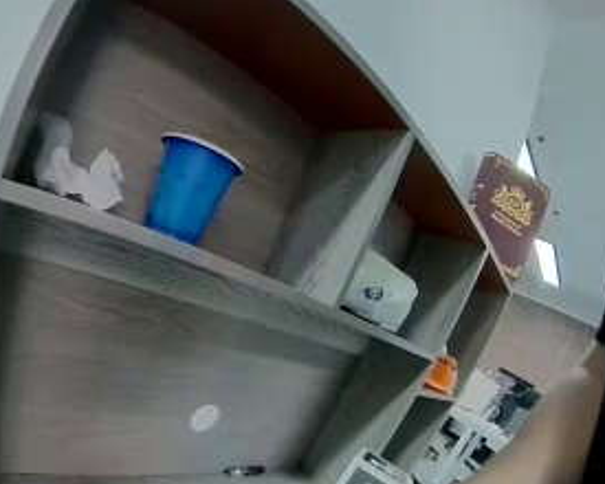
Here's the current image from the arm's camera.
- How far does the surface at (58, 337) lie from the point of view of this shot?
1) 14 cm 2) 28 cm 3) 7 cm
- 2
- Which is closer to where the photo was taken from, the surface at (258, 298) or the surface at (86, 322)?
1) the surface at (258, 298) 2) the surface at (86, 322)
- 2
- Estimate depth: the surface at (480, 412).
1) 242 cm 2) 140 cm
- 1
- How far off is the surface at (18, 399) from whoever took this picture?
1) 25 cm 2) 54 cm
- 1
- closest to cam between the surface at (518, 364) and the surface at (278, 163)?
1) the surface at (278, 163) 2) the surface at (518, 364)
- 1
